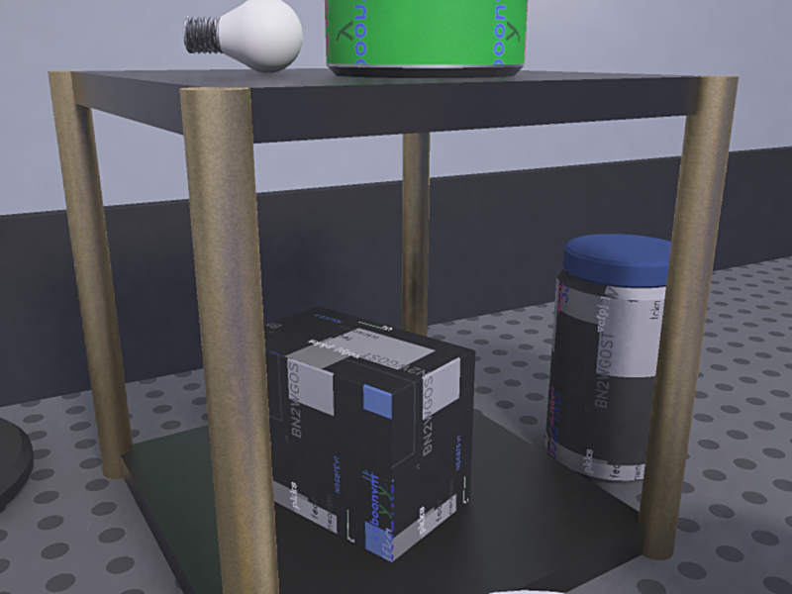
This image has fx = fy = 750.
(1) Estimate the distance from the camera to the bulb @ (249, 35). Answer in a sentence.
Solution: The distance between the lens and the bulb @ (249, 35) is 33.8 cm.
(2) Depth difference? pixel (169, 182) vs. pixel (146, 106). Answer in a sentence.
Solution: The depth of pixel (169, 182) exceeds that of pixel (146, 106) by 307.1 cm.
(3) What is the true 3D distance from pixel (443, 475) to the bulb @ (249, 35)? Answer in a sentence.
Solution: The 3D distance between pixel (443, 475) and the bulb @ (249, 35) comes to 23.1 cm.
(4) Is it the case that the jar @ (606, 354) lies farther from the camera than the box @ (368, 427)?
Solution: Yes
